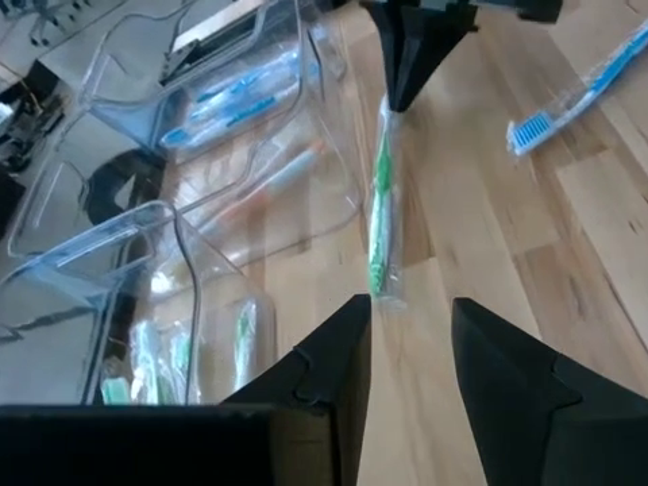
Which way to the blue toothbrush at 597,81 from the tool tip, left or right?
Right, I think.

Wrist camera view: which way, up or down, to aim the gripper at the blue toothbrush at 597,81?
Up, as the camera sees it.

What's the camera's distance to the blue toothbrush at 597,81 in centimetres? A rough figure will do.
About 29 centimetres.

